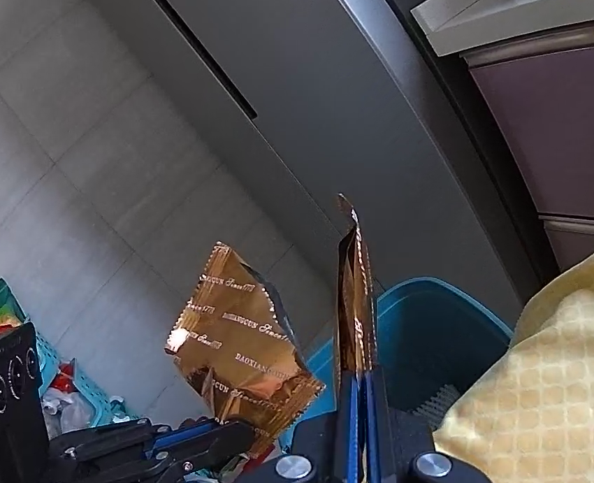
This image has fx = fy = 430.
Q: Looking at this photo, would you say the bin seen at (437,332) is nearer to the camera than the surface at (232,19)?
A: Yes
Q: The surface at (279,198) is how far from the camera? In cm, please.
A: Estimated at 128.0 cm.
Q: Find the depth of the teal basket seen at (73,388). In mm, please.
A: 1067 mm.
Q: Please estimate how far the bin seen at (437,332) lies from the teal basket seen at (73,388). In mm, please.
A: Approximately 1088 mm.
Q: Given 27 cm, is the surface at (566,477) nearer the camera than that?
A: Yes
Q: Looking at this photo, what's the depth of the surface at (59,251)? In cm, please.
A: Depth: 120.7 cm.
